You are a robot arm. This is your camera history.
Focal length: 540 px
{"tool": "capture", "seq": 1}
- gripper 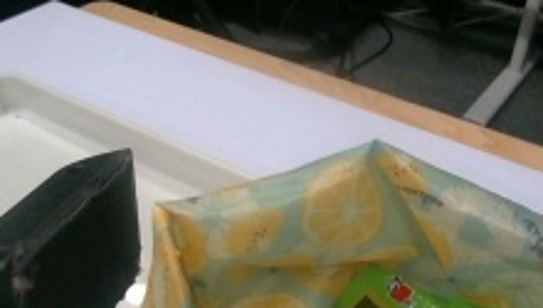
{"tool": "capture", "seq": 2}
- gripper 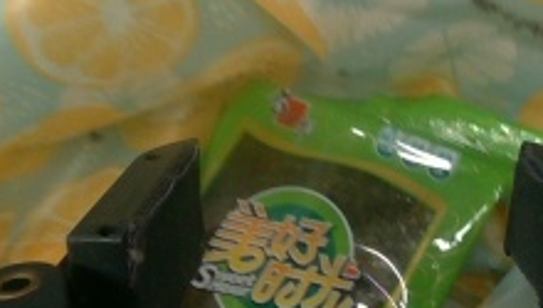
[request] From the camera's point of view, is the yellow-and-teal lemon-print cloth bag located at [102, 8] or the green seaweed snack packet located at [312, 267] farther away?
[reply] green seaweed snack packet
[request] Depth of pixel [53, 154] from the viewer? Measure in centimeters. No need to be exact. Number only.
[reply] 18
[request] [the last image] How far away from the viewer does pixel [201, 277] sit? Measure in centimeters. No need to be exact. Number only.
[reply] 19
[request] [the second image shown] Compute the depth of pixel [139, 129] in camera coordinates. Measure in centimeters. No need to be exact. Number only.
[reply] 19
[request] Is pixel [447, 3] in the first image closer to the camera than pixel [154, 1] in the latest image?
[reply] no
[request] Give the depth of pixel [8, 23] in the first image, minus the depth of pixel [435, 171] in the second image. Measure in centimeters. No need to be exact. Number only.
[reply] 48
